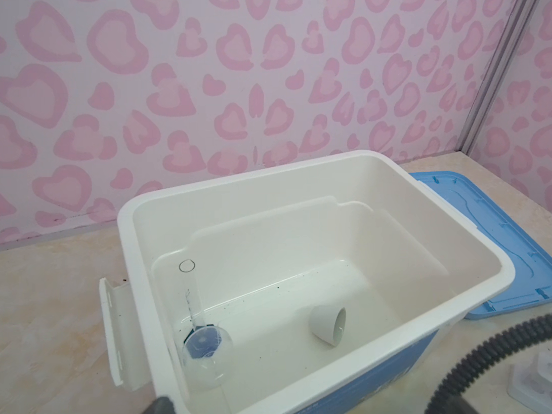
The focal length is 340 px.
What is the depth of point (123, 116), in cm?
49.5
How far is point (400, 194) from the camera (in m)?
0.43
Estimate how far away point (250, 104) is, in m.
0.58
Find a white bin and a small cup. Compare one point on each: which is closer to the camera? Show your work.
White bin: at (330, 230), depth ≈ 49.3 cm
Small cup: at (327, 318), depth ≈ 43.6 cm
Depths: 43.6 < 49.3
Closer to the camera: small cup
